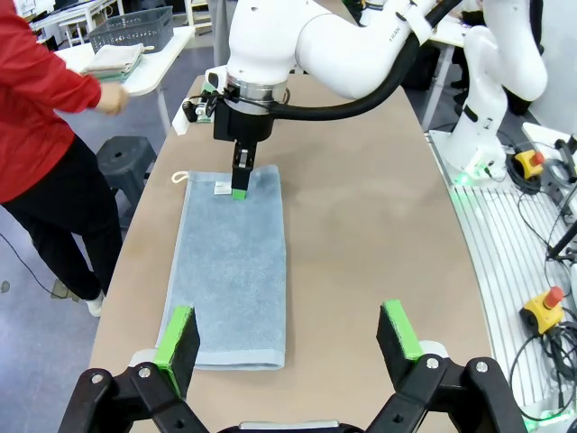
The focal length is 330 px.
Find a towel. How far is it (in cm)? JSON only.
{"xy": [229, 262], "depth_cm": 49.9}
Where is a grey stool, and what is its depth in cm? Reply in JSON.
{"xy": [124, 158], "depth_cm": 131.7}
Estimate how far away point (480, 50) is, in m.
0.62
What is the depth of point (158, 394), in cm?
8.2
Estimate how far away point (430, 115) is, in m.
2.11
